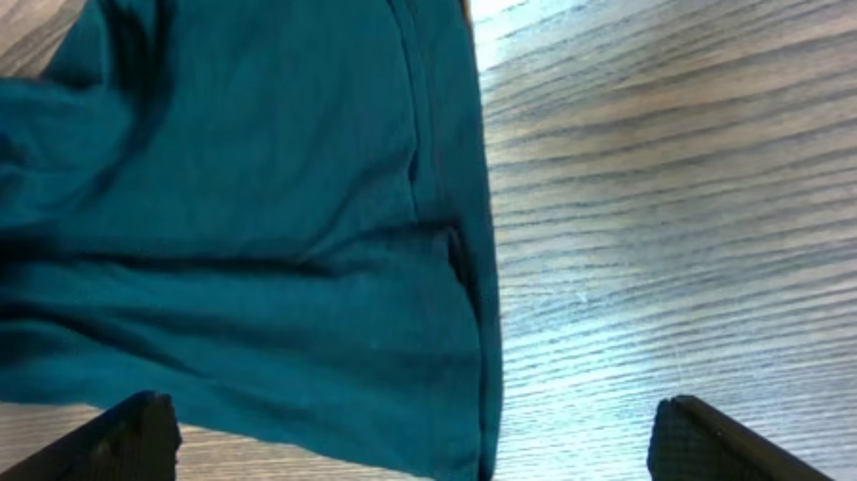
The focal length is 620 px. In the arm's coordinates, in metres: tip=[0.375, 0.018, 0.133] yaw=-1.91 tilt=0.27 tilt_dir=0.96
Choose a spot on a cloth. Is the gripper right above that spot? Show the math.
Cloth: at (183, 215)
Spot straight below the gripper: (516, 166)
Offset right in the picture ≈ -0.142 m
Offset up in the picture ≈ -0.034 m
Picture right, in the arm's axes = (cos(yaw), sin(yaw)) = (cos(-1.91), sin(-1.91)) = (-0.333, -0.943)
Picture up, in the arm's axes = (-sin(yaw), cos(yaw)) = (0.943, -0.333)
Move = offset right × picture right + offset up × picture up = -0.142 × (-0.333, -0.943) + (-0.034) × (0.943, -0.333) = (0.015, 0.145) m
Target = tip + move = (0.375, 0.018) + (0.015, 0.145) = (0.390, 0.163) m
Distance to move = √(0.015² + 0.145²) = 0.146 m
Lined up (within 0.02 m)? 0.146 ≥ 0.02, so no
